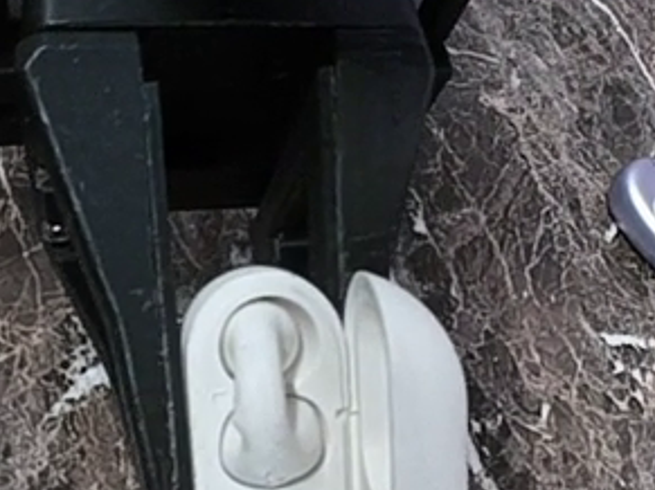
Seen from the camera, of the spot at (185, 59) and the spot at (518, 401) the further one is the spot at (518, 401).
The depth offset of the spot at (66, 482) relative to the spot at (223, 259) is -5.8 centimeters.
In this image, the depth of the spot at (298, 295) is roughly 11.0 centimeters.
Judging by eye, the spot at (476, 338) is 30.6 centimeters from the camera.
